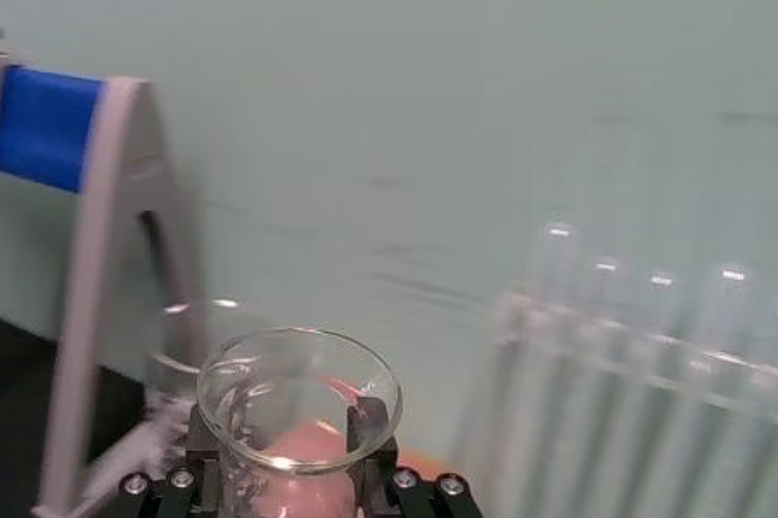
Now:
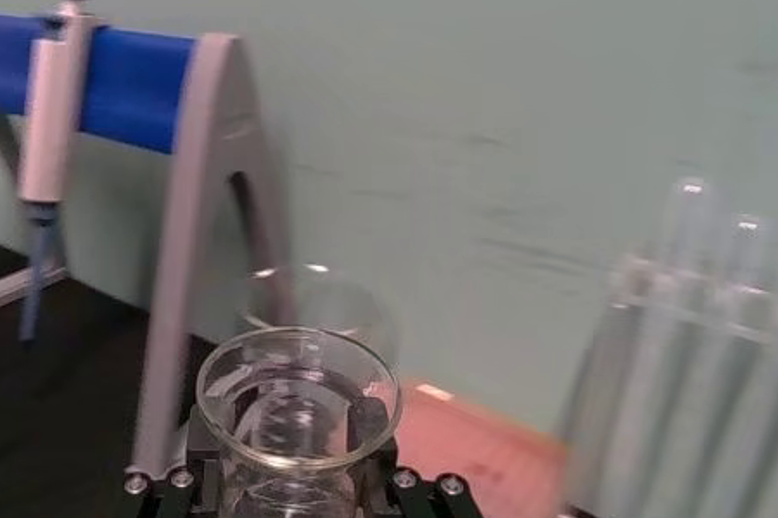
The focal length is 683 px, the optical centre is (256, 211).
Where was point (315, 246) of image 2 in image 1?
[226, 281]
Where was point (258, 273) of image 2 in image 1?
[169, 309]
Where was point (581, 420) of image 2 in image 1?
[473, 448]
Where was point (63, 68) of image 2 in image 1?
out of view
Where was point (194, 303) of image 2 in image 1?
[101, 340]
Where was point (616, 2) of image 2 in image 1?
[493, 60]
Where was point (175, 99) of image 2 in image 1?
[84, 139]
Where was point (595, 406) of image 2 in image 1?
[484, 435]
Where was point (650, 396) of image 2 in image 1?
[532, 424]
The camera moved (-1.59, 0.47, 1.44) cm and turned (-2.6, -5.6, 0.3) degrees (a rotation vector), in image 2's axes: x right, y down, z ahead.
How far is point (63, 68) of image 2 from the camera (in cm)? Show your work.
Same point in image 1: out of view, so can't triangulate
Depth by eye ≈ 42.1 cm
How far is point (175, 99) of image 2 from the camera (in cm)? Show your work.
Same point in image 1: (84, 139)
Lens distortion: small
With the camera's turn undone = (84, 139) rotated by (2.6, 5.6, -0.3) degrees = (152, 110)
Disparity in x = 152 - 175 = -23 px
Pixels from centre = 152 - 256 = -104 px
Depth = (focal length · move right - pixels from centre · move ahead) / disparity = (683 · (-1.59) - (-104) · 1.44) / (-23) = (-1085.97 - (-149.76)) / (-23) = -936.21 / (-23) = 40.7 cm
